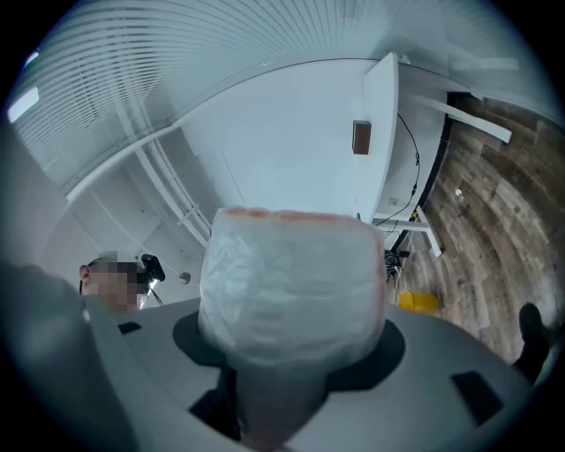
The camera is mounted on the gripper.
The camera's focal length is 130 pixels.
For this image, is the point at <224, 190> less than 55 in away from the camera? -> No.
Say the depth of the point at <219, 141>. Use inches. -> 48.9 in.
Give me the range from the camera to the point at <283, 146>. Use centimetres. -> 113.3 cm.
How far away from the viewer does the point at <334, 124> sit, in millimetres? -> 872 mm.
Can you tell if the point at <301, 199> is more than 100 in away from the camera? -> No.
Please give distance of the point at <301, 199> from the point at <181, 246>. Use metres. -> 2.547 m.
